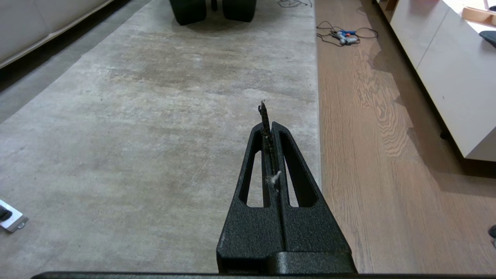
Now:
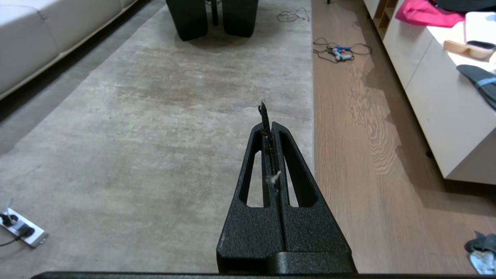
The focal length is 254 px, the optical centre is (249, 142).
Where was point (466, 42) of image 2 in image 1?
[488, 9]
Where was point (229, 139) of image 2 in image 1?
[228, 120]
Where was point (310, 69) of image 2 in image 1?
[314, 52]
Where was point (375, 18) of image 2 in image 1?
[381, 2]
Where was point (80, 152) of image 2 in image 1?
[68, 134]
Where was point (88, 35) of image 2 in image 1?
[80, 17]
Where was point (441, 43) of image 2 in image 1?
[459, 13]
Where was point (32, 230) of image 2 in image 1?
[9, 213]
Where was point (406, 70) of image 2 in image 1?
[417, 48]
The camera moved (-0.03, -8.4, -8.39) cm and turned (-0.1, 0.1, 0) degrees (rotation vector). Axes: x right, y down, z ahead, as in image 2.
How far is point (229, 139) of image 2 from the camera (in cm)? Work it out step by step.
In image 1: (228, 120)
Lens distortion: small
Without the rotation = (228, 120) rotated by (0.1, -0.1, 0) degrees = (228, 120)
Disparity in y = 120 - 139 = -19 px
Pixels from centre = 120 - 142 = -22 px
Depth = (focal length * move down - pixels from centre * move ahead) / disparity = (254 * (-8.4) - (-22) * (-8.39)) / (-19) = (-2133.6 - 184.58) / (-19) = -2318.18 / (-19) = 122.0 cm
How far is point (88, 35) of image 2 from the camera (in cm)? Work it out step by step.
In image 1: (80, 17)
Lens distortion: small
Without the rotation = (80, 17) rotated by (0.1, -0.1, 0) degrees = (79, 16)
Disparity in y = 16 - 35 = -19 px
Pixels from centre = 16 - 142 = -126 px
Depth = (focal length * move down - pixels from centre * move ahead) / disparity = (254 * (-8.4) - (-126) * (-8.39)) / (-19) = (-2133.6 - 1057.14) / (-19) = -3190.74 / (-19) = 167.9 cm
